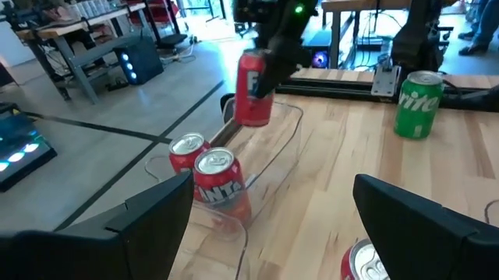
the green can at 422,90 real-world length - 12.9cm
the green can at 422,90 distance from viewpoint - 43.9cm
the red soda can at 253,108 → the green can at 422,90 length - 30.0cm
